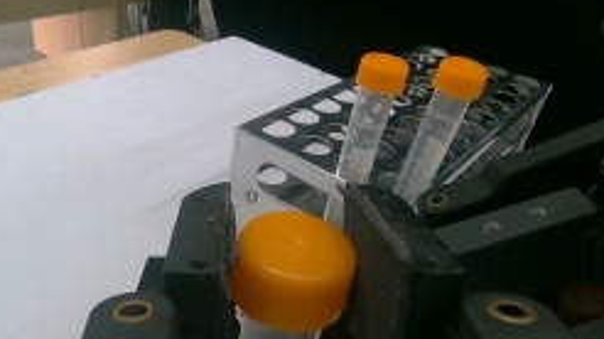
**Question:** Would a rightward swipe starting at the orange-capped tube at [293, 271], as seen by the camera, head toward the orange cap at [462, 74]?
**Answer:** yes

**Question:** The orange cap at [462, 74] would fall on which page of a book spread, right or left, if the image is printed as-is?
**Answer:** right

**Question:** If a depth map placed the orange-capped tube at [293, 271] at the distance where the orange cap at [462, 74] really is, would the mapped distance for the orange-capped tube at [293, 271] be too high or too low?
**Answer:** too high

